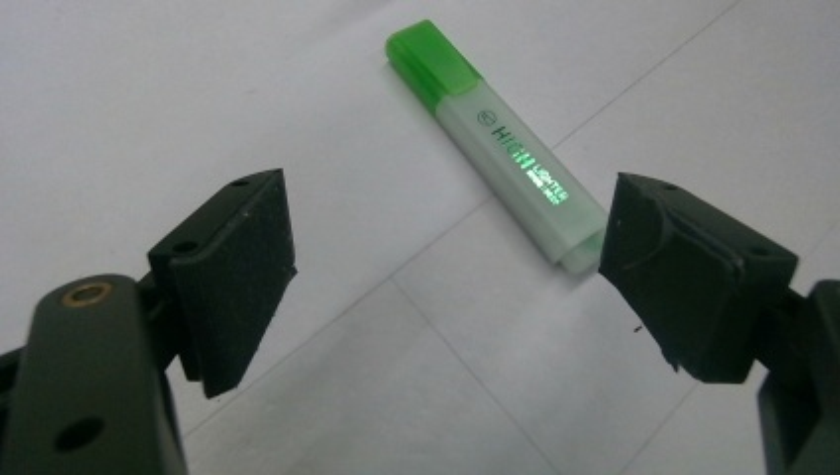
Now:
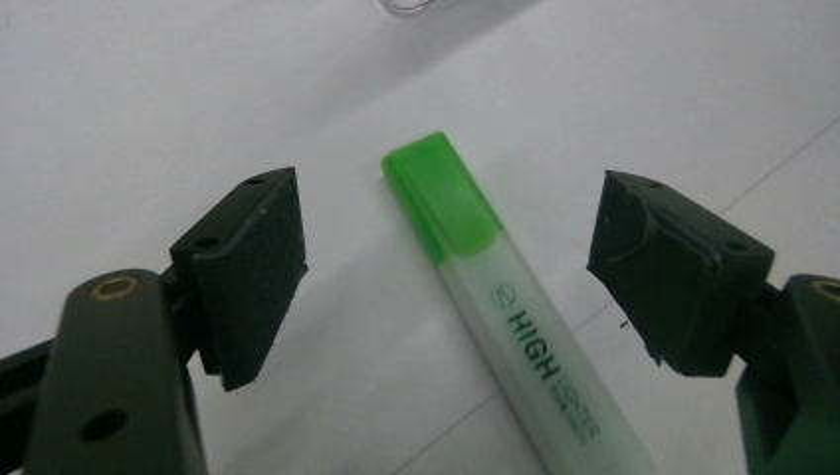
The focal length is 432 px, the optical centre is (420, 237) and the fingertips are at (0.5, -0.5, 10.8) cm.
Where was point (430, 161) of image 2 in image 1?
[423, 36]
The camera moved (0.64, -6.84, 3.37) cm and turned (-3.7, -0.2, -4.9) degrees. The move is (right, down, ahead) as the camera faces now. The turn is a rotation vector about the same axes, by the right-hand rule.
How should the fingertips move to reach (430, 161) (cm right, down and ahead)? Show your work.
In image 1: (423, 36)
Lens distortion: small
Corrected for the turn = (423, 36) rotated by (3.7, 0.2, 4.9) degrees = (444, 2)
Shift in y = 2 − 161 = -159 px
Pixels from centre = 2 − 237 = -235 px
Depth = (focal length × move down − pixels from centre × move ahead) / shift = (432 × (-6.84) − (-235) × 3.37) / (-159) = (-2954.88 − (-791.95)) / (-159) = -2162.93 / (-159) = 13.6 cm
Right of the camera = (x − centre x) × depth / focal length = (430 − 420) × 13.6 / 432 = 0.3 cm
Down from the camera = (y − centre y) × depth / focal length = (161 − 237) × 13.6 / 432 = -2.4 cm
Offset = (right, down, depth) − fingertips = (0.3, -2.4, 13.6) − (0.5, -0.5, 10.8) = (-0.2, -1.9, 2.8) cm
Between the fingers? no
